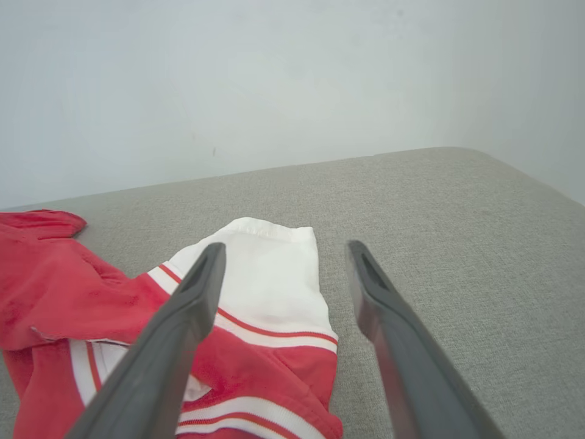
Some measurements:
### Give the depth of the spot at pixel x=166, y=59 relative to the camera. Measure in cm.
56.6 cm

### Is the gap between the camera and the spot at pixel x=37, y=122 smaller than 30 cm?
nope

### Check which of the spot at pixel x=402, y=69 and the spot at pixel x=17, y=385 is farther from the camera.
the spot at pixel x=402, y=69

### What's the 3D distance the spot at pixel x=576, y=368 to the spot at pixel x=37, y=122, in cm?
86.4 cm

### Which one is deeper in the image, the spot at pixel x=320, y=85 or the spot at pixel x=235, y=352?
the spot at pixel x=320, y=85

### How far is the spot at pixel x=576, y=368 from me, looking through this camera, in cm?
16.6 cm

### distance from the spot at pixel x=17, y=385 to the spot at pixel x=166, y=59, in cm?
55.4 cm

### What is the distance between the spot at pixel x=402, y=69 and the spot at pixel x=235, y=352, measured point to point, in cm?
59.6 cm

